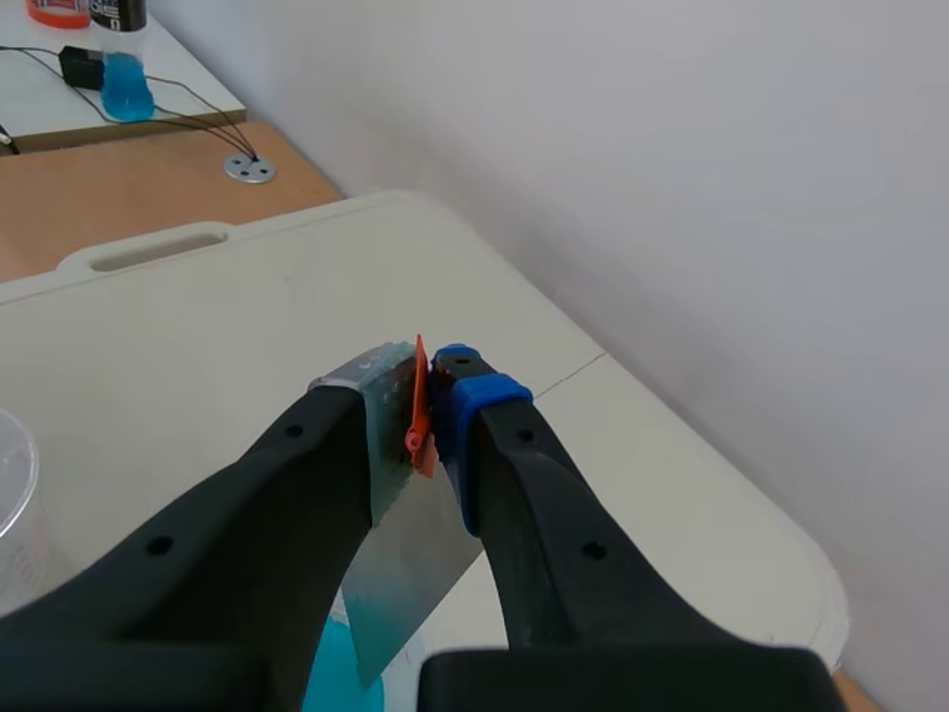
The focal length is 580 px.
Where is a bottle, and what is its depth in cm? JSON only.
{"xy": [116, 33], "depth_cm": 77.6}
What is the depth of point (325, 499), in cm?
8.9
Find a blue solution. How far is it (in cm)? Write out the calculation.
Position in the image: (126, 97)
Endpoints: (127, 55), (127, 120)
Size in pixels = 120 - 55 = 65 px
True size ~ 8.9 cm
Distance = focal length * true size / size in pixels = 580 * 8.9 / 65 = 79.4 cm
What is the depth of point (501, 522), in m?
0.087
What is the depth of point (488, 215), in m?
0.749
